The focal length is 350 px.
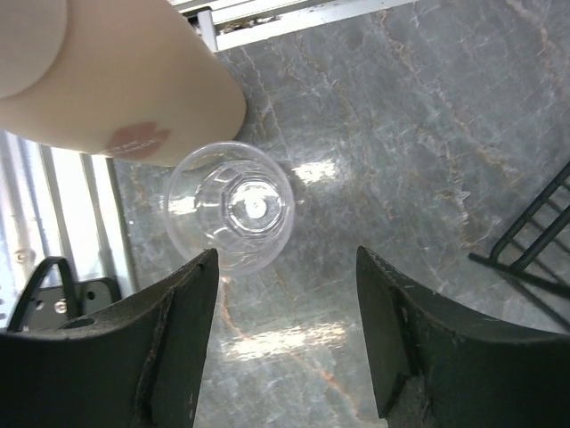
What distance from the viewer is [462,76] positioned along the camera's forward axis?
0.217 meters

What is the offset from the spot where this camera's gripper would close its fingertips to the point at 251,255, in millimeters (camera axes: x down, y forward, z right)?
(8, 84, -24)

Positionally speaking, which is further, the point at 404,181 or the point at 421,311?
the point at 404,181

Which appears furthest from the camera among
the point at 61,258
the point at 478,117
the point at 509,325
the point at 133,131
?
the point at 61,258

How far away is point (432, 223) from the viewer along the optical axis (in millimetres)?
224

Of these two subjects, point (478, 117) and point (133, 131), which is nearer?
point (133, 131)

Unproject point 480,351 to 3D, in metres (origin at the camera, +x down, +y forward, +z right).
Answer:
(0.021, 0.053, 0.029)

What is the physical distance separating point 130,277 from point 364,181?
0.177 meters

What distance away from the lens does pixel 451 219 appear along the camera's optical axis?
0.729ft

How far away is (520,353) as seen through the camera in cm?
4.5

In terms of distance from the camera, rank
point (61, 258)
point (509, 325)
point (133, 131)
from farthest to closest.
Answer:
point (61, 258), point (133, 131), point (509, 325)

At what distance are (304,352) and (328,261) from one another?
6.5 centimetres

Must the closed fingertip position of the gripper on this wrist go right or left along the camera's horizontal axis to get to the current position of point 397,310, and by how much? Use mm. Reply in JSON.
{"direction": "right", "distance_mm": 31}

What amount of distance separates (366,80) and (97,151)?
16.3 cm

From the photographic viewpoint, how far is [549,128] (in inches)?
8.38

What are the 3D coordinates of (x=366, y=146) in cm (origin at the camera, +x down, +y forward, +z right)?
(-4.4, 22.6, 4.9)

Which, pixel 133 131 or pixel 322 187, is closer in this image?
pixel 133 131

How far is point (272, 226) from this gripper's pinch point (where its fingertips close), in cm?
8.5

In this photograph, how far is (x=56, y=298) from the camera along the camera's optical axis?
24.6 centimetres

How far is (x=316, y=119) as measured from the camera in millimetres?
229

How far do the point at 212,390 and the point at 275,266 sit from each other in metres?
0.101

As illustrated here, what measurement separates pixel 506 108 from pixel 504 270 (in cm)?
10.4

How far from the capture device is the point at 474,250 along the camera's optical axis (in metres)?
0.221

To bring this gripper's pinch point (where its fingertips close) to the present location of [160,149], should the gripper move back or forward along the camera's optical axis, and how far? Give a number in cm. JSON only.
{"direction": "forward", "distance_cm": 2.2}

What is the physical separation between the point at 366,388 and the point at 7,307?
0.874 ft

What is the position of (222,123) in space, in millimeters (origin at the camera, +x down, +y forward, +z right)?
(-51, 197, -39)

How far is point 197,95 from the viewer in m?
0.157
